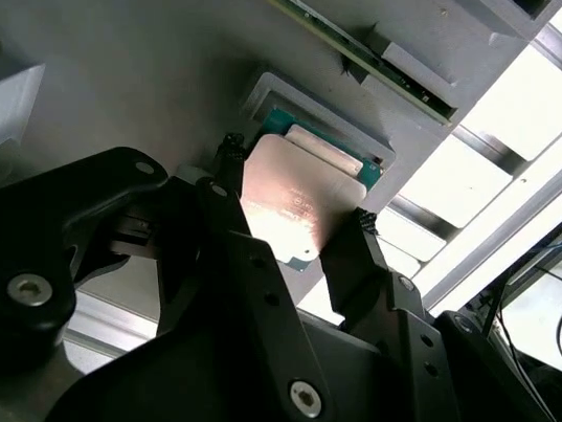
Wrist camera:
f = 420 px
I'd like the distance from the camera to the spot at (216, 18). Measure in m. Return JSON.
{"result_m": 0.139}
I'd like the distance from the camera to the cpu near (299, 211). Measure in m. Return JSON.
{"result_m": 0.146}
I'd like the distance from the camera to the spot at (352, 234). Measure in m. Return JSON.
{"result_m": 0.144}
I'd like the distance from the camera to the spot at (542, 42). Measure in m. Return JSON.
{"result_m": 0.156}
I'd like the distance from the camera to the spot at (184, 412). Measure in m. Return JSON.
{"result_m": 0.059}
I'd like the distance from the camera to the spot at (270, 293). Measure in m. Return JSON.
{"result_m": 0.080}
